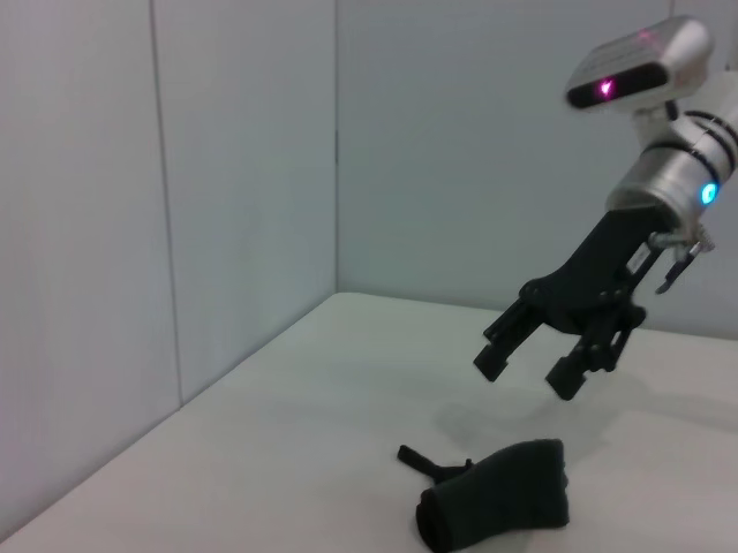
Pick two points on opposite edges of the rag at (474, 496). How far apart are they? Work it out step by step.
Real size ≈ 10.6 cm
Edge pixels: (420, 499), (565, 492)
Size in the image = √((565 − 420)² + (499 − 492)²) = 145 px
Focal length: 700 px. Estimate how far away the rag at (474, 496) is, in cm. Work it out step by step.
Depth = focal length × real size / size in the image = 700 × 10.6 / 145 = 51.2 cm
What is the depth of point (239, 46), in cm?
68.2
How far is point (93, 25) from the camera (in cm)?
49.7
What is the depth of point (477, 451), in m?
0.603
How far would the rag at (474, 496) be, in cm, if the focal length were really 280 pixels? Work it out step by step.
Depth = focal length × real size / size in the image = 280 × 10.6 / 145 = 20.5 cm
